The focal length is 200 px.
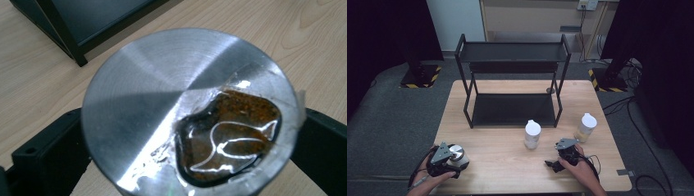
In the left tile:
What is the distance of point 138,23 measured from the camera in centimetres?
27.8

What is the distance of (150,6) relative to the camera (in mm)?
284

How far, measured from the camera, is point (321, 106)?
0.583 feet

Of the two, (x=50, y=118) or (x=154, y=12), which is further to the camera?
(x=154, y=12)

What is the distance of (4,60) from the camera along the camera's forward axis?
247 mm

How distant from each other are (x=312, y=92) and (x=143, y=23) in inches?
8.59

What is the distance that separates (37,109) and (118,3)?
0.177 meters

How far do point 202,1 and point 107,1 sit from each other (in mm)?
142

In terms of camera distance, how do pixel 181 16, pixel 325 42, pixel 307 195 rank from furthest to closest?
pixel 181 16 > pixel 325 42 > pixel 307 195

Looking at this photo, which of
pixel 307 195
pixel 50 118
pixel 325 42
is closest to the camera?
pixel 307 195

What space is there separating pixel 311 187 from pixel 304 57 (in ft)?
0.461

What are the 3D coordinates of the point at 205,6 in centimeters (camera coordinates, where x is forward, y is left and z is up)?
(29.5, -4.7, 13.5)

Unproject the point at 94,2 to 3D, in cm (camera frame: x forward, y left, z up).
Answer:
(28.3, 11.4, 13.9)

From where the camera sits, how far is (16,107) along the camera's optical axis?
20.0 centimetres

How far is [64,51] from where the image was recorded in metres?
0.248

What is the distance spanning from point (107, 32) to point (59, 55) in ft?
0.225

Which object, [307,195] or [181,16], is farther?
[181,16]

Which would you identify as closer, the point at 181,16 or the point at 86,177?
the point at 86,177

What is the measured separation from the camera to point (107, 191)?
0.143 m

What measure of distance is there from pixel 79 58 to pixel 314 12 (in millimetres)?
310

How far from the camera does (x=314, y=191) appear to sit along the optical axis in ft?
0.446

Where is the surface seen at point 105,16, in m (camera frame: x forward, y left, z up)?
(0.258, 0.090, 0.107)

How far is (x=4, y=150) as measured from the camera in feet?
0.556
